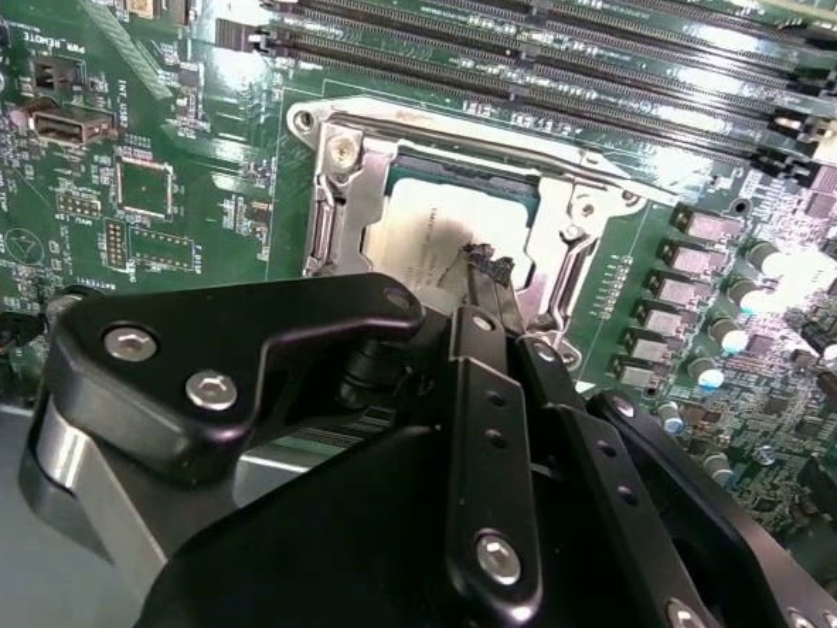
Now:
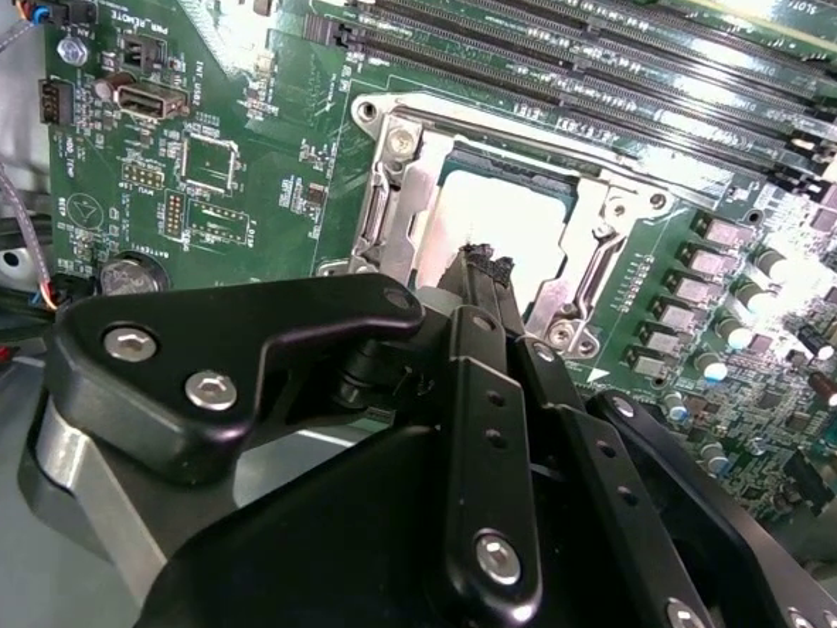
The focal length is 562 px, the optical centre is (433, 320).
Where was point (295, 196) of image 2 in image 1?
[238, 216]
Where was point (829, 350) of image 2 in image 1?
[836, 349]
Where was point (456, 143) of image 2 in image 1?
[402, 149]
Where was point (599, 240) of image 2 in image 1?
[569, 243]
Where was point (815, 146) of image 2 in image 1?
[800, 124]
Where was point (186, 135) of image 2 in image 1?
[117, 159]
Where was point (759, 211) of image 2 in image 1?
[746, 201]
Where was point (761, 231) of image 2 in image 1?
[749, 222]
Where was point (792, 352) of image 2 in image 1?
[796, 352]
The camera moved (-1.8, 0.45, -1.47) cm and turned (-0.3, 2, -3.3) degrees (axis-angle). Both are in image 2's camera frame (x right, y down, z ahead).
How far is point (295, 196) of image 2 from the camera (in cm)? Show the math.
Match in image 1: (238, 216)
Lens distortion: small
With the camera's turn undone = (238, 216) rotated by (0.3, -2, 3.3) degrees = (222, 200)
Shift in x = 222 - 295 = -73 px
Pixels from centre = 222 - 433 = -211 px
Depth = (focal length · move right - pixels from centre · move ahead) / shift = (562 · (-1.8) - (-211) · (-1.47)) / (-73) = (-1011.6 - 310.17) / (-73) = -1321.77 / (-73) = 18.1 cm
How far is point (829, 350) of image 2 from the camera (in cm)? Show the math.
Match in image 1: (836, 349)
Lens distortion: small
With the camera's turn undone = (836, 349) rotated by (0.3, -2, 3.3) degrees = (805, 367)
Shift in x = 805 - 829 = -24 px
Pixels from centre = 805 - 433 = 372 px
Depth = (focal length · move right - pixels from centre · move ahead) / shift = (562 · (-1.8) - 372 · (-1.47)) / (-24) = (-1011.6 - (-546.84)) / (-24) = -464.76 / (-24) = 19.4 cm
